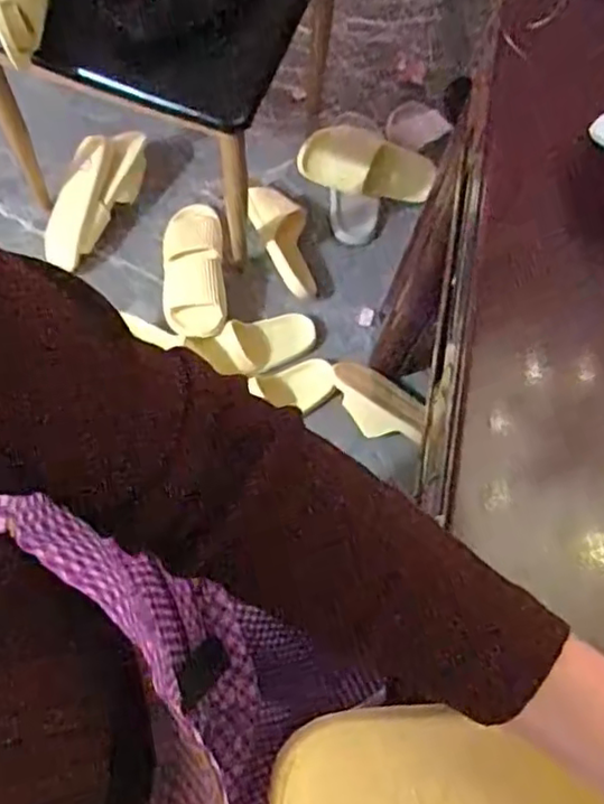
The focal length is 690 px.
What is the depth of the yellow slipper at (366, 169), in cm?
126.8
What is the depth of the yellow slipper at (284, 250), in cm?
126.3
